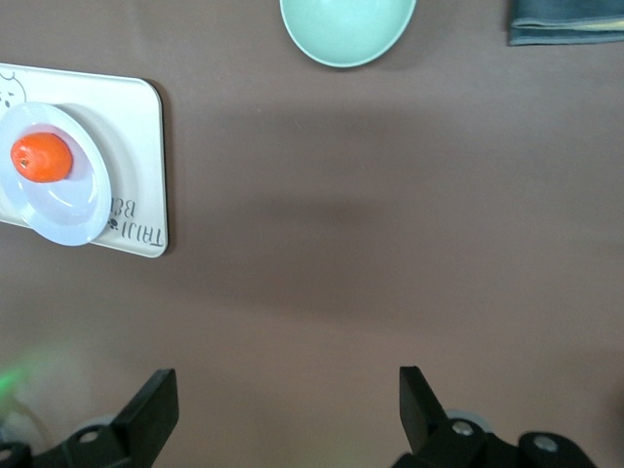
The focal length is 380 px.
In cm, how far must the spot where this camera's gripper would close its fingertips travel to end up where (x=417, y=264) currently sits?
35.0

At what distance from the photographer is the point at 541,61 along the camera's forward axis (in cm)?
37.4

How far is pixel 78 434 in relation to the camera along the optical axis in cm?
10.3

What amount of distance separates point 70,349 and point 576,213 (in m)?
0.891

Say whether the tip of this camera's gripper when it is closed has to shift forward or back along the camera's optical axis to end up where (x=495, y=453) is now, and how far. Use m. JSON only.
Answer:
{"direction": "back", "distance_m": 0.065}

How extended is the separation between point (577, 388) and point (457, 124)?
1.204 feet

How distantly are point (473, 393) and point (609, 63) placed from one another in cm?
42.1

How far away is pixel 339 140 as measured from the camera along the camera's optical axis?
0.460m

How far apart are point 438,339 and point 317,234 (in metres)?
0.217

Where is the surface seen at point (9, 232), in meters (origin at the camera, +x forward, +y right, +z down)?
(0.696, -0.569, -0.006)

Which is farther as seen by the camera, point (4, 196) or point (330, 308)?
point (4, 196)

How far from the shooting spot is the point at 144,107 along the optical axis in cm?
52.1

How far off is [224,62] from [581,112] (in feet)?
1.325

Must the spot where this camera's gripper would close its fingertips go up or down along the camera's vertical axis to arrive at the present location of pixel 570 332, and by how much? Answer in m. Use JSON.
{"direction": "down", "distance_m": 0.058}

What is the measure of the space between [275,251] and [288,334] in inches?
5.47

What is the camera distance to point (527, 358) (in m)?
0.480

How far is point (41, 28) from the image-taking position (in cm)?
53.2

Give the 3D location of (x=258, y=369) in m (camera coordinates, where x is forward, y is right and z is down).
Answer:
(0.624, -0.092, 0.221)

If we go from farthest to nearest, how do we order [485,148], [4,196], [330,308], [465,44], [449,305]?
[4,196]
[330,308]
[449,305]
[485,148]
[465,44]

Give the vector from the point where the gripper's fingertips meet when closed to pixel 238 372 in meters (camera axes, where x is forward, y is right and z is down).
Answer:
(0.477, -0.118, 0.174)

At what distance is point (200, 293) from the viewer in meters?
0.607

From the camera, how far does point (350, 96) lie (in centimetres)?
43.9

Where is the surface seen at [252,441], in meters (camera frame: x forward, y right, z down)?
(0.688, -0.114, 0.378)

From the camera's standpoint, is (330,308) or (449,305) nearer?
(449,305)

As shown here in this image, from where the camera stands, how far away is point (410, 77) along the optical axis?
1.357 ft

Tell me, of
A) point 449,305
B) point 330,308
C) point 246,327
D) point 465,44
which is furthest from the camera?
point 246,327

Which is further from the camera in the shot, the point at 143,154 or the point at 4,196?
the point at 4,196
